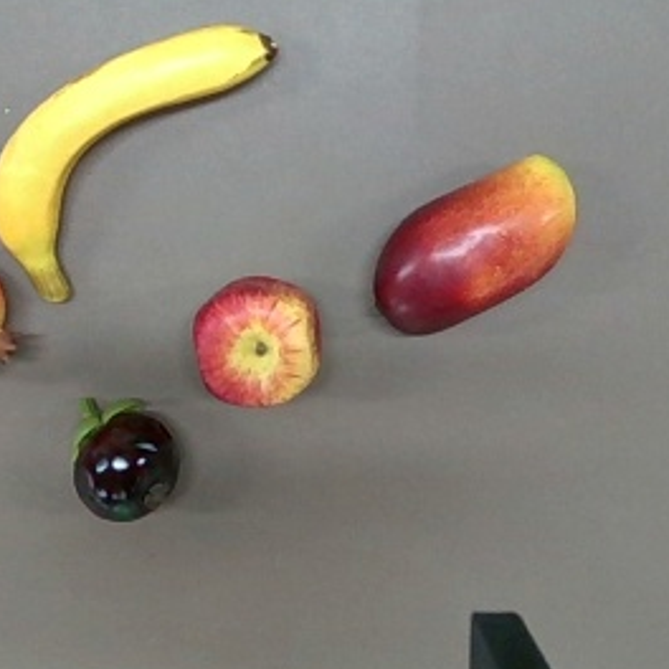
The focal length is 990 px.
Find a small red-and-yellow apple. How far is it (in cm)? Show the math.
Location: (254, 330)
Edge pixels: (255, 277), (255, 406)
Size in the image = 406 - 277 = 129 px
Actual size ≈ 6.7 cm
Depth = focal length · actual size / size in the image = 990 · 6.7 / 129 = 51.4 cm
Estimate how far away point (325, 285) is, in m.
0.563
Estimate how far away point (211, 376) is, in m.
0.512
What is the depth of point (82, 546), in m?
0.591
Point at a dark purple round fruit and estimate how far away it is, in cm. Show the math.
Location: (125, 459)
Edge pixels: (126, 401), (126, 520)
Size in the image = 520 - 401 = 119 px
Actual size ≈ 6.6 cm
Depth = focal length · actual size / size in the image = 990 · 6.6 / 119 = 54.9 cm
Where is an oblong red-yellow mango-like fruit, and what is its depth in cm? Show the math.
Location: (490, 236)
Edge pixels: (376, 296), (573, 198)
Size in the image = √((573 - 376)² + (296 - 198)²) = 220 px
Actual size ≈ 11.5 cm
Depth = focal length · actual size / size in the image = 990 · 11.5 / 220 = 51.8 cm
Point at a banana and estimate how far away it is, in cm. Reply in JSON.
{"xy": [198, 64], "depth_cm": 51.8}
